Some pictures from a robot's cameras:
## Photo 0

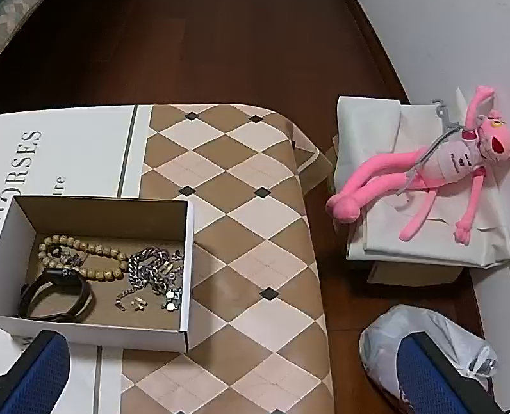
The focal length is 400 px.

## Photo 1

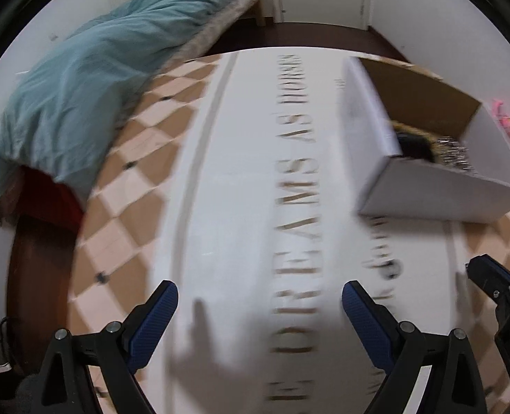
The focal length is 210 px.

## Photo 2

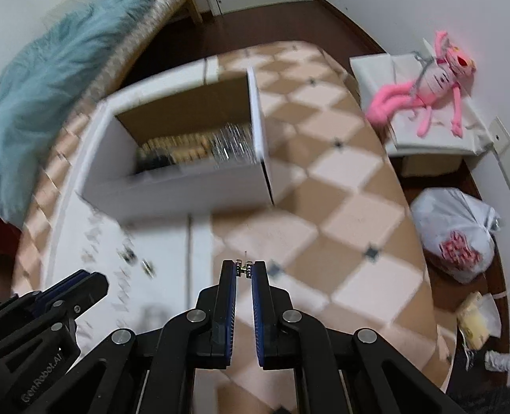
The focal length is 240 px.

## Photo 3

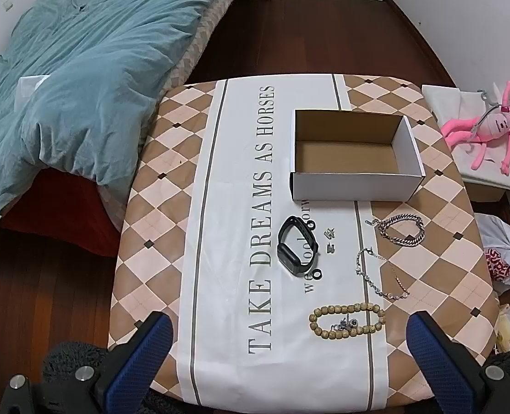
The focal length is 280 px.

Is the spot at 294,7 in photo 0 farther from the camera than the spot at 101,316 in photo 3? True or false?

True

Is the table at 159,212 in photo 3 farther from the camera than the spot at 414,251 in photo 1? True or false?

True

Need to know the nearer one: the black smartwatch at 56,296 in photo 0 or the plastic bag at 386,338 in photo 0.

black smartwatch

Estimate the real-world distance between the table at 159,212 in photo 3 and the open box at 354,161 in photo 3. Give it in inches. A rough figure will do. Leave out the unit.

12

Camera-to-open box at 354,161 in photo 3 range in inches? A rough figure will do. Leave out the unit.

17

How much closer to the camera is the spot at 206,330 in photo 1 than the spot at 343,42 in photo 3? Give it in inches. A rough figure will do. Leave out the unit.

49

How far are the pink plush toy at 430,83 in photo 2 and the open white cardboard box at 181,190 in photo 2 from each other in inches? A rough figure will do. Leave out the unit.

28

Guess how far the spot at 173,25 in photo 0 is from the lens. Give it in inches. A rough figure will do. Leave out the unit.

55

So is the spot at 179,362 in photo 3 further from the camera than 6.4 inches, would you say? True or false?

True

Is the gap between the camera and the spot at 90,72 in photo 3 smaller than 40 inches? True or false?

True

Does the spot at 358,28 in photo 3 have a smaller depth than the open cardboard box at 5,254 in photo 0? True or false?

False

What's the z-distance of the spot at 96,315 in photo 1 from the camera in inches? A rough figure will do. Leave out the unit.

5

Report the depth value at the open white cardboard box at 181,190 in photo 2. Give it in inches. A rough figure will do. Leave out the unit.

8

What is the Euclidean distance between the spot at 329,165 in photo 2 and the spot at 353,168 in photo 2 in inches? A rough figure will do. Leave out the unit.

1

